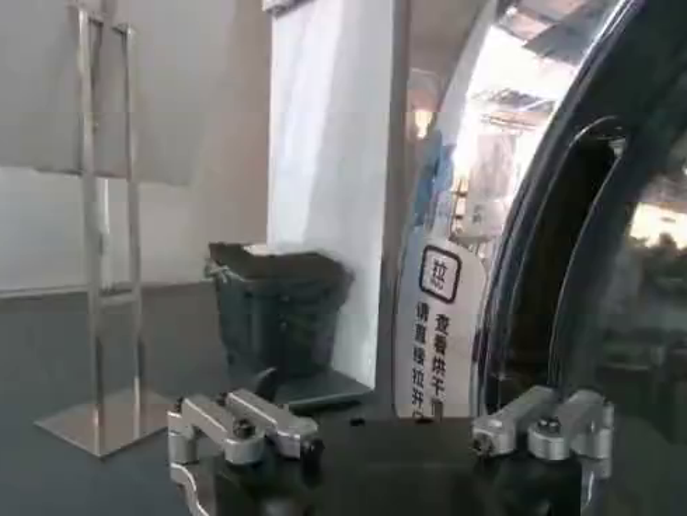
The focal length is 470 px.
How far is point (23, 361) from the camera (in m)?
1.704
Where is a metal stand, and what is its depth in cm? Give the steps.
Pixel: (108, 424)
Edges: (99, 456), (134, 57)
Apparent size = √((134 − 99)² + (456 − 57)²) = 401 px
True size ≈ 97.0 cm
Distance = focal length × true size ÷ apparent size = 470 × 97.0 ÷ 401 = 113.7 cm
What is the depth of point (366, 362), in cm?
152.8
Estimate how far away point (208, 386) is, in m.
1.539
